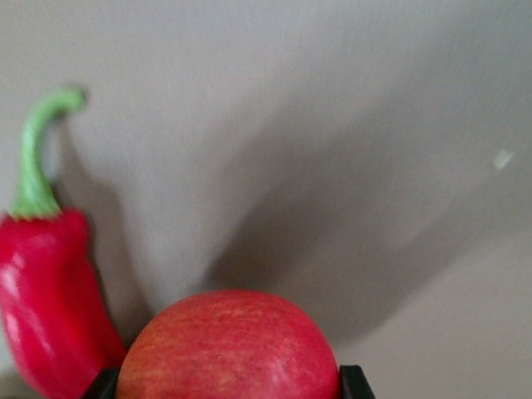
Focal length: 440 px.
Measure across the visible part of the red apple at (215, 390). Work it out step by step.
Physical span ≈ 6.9 cm
Endpoints: (117, 390), (339, 390)
Apparent span = 339 - 117 = 222 px
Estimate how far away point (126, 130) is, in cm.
17.6
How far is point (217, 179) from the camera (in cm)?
18.0
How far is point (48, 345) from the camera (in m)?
0.164
